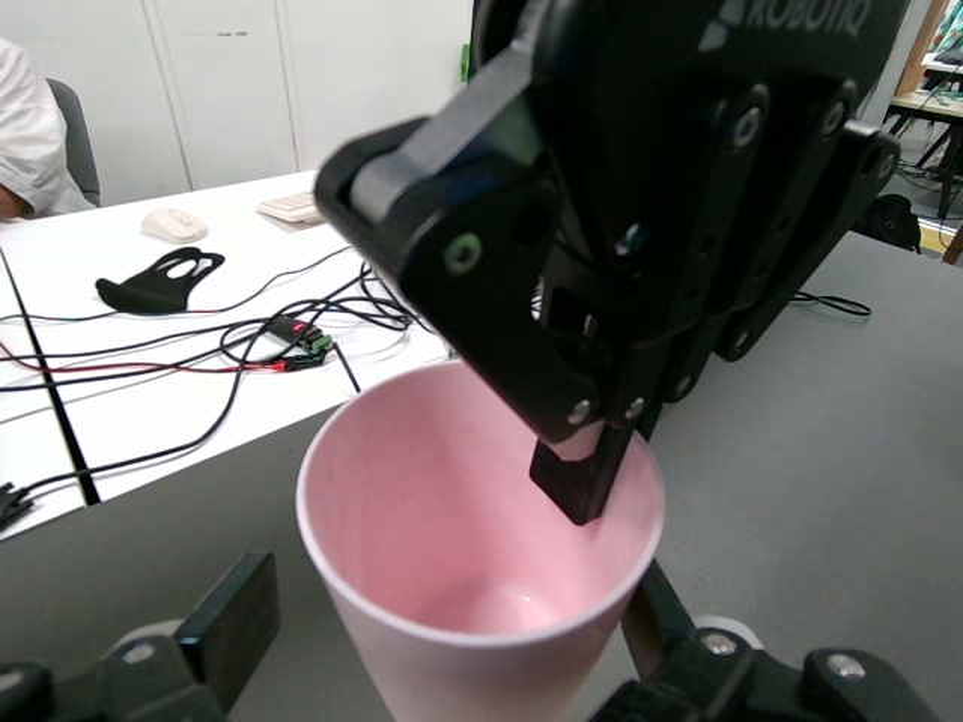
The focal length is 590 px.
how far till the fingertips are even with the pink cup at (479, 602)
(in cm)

4.2 cm

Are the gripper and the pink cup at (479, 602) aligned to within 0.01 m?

no

